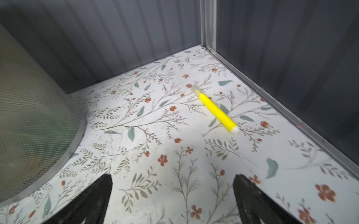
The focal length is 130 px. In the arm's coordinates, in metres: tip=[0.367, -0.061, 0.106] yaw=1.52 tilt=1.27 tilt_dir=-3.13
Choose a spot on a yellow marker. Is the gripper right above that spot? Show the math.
Yellow marker: pixel (216, 110)
Going straight down, the gripper lands at: (186, 207)
Offset right in the image ≈ 0.068 m
Offset up in the image ≈ 0.129 m
Image right, in the arm's axes = (cos(yaw), sin(yaw)) = (cos(1.52), sin(1.52)) = (0.051, 0.999)
Image up, in the arm's axes = (-sin(yaw), cos(yaw)) = (-0.999, 0.051)
Move = offset right × image right + offset up × image up = 0.068 × (0.051, 0.999) + 0.129 × (-0.999, 0.051) = (-0.125, 0.075) m
Target = tip + move = (0.367, -0.061) + (-0.125, 0.075) = (0.242, 0.014) m
Length of the move = √((-0.125)² + 0.075²) = 0.146 m
Lined up (within 0.02 m)? 0.146 ≥ 0.02, so no
